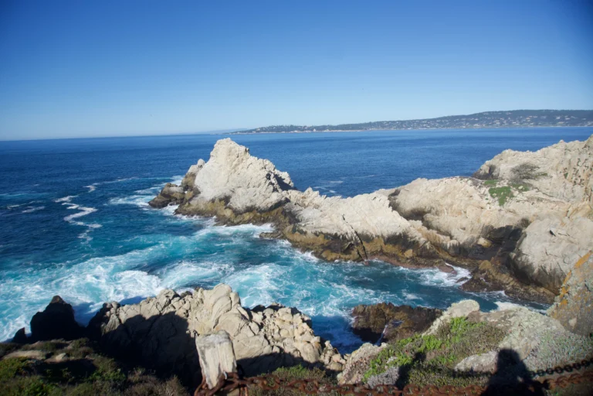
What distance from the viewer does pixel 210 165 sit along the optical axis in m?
49.0

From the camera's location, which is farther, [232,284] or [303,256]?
[303,256]

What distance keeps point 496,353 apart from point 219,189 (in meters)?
41.2

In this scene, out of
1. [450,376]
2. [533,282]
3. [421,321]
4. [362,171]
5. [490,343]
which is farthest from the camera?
[362,171]

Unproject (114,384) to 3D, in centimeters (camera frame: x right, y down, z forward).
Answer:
(-609, 622, 1098)

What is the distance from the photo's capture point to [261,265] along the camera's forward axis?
31.8 meters

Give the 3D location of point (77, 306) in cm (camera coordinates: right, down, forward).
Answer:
(-1653, 819, 2475)

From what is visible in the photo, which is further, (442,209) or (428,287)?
(442,209)

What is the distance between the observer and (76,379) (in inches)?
448

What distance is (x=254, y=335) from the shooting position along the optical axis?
1656 centimetres

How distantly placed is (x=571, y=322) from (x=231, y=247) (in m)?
30.3

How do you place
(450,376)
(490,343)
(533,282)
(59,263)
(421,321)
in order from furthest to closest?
(59,263) → (533,282) → (421,321) → (490,343) → (450,376)

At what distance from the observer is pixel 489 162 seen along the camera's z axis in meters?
56.0

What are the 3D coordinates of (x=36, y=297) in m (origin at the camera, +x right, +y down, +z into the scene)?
(-20.27, 7.74, 25.56)

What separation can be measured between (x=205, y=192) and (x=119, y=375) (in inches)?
1488

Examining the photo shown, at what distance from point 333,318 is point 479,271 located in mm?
14464

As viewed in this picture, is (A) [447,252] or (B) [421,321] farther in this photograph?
(A) [447,252]

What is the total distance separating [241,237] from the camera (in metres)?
38.9

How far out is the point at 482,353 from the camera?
9.92 metres

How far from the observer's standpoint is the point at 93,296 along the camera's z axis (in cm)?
2616

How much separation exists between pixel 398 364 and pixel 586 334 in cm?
534

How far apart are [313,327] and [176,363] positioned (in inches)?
357

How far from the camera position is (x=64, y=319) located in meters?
20.9
